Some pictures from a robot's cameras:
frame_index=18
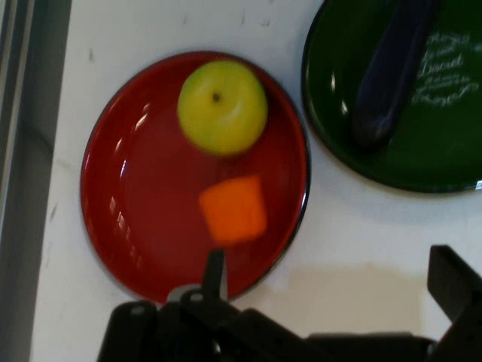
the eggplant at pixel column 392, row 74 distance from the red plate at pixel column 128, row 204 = 29.2 cm
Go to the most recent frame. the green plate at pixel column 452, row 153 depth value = 39.0 cm
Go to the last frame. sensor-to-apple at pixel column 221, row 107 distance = 40.2 cm
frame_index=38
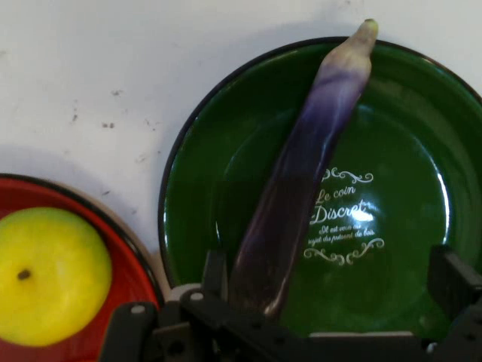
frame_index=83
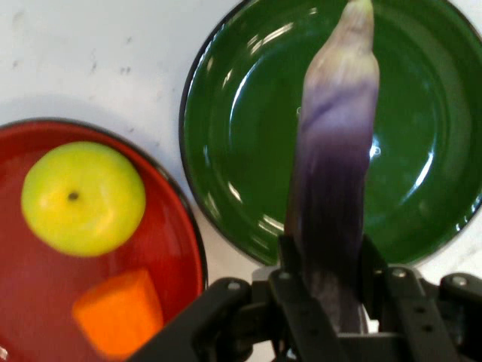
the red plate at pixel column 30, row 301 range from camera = 38.8 cm
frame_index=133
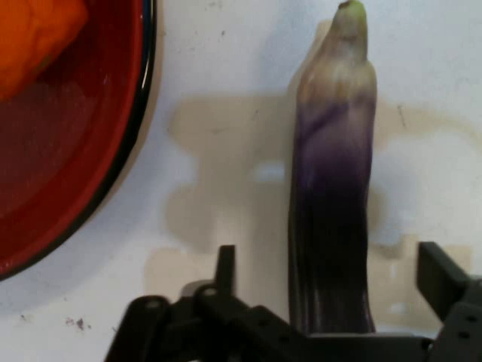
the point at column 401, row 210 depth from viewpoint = 20.5 cm
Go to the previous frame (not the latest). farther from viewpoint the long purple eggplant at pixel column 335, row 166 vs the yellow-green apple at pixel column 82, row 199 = the yellow-green apple
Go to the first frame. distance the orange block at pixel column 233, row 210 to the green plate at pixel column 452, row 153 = 19.2 cm
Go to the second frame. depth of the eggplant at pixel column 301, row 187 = 28.1 cm
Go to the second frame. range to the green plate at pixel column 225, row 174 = 31.7 cm
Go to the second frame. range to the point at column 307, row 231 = 31.5 cm
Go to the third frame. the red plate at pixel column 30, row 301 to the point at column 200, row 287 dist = 15.6 cm
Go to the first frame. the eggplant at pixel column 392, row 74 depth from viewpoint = 38.4 cm
